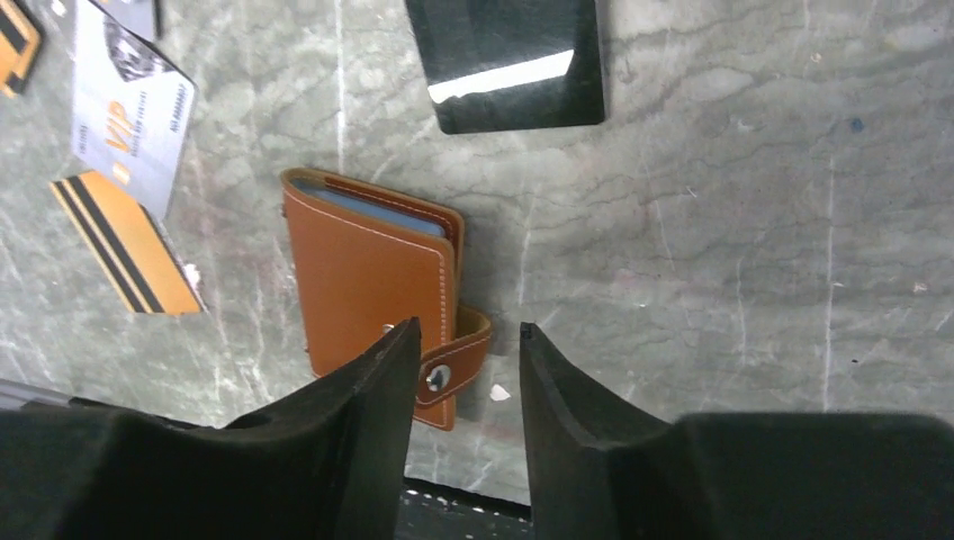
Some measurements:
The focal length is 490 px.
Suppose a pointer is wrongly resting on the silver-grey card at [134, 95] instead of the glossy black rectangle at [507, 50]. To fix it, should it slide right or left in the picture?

right

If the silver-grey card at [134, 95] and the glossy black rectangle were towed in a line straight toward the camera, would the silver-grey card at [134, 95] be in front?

no

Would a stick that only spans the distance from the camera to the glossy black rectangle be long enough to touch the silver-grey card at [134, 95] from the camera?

no

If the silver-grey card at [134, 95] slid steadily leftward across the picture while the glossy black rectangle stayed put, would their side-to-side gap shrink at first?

no

